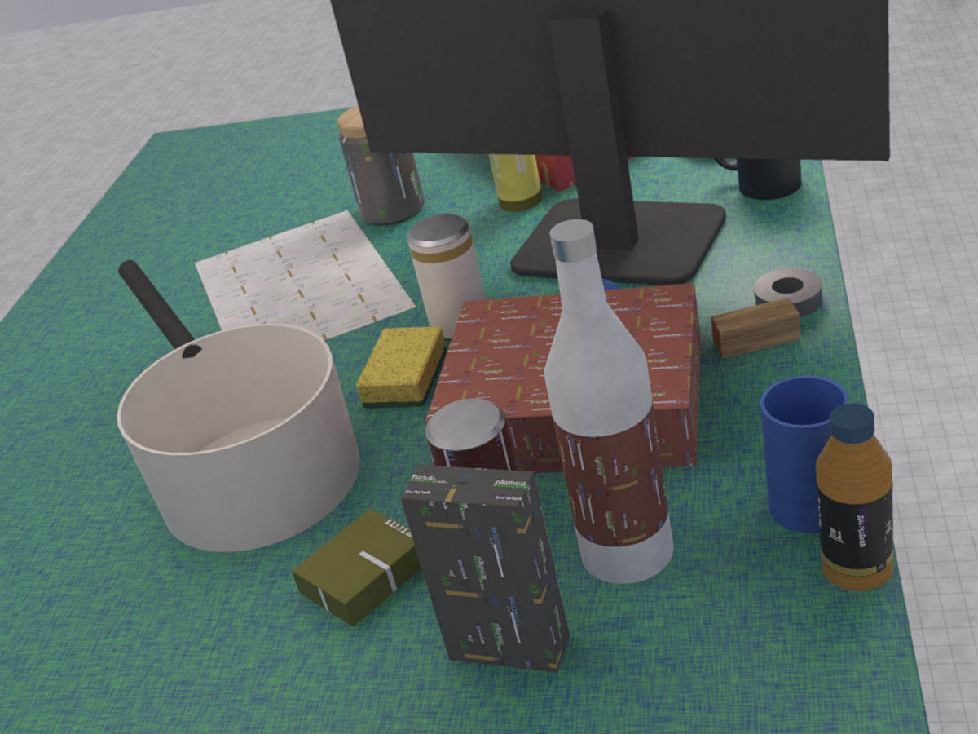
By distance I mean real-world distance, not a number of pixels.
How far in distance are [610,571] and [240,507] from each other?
0.331 m

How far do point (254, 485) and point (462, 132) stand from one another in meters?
0.545

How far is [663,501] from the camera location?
0.969 metres

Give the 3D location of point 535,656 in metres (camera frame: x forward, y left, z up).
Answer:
(0.921, -0.035, -0.215)

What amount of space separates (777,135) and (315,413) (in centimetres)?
55.8

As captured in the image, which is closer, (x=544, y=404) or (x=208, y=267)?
(x=544, y=404)

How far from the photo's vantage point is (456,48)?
1.368 metres

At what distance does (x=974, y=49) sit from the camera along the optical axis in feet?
12.624

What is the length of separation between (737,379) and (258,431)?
0.478 meters

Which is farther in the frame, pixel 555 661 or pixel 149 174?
pixel 149 174

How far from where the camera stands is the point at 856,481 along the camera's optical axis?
0.877 m

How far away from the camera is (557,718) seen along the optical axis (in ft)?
2.922

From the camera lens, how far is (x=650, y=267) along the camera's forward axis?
53.46 inches

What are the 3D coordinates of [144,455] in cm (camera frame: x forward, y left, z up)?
(107.2, 29.8, -7.6)

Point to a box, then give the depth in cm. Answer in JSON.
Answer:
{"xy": [359, 567], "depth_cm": 102.2}

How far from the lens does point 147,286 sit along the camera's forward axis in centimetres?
127.4

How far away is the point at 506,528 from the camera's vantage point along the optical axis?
0.849m
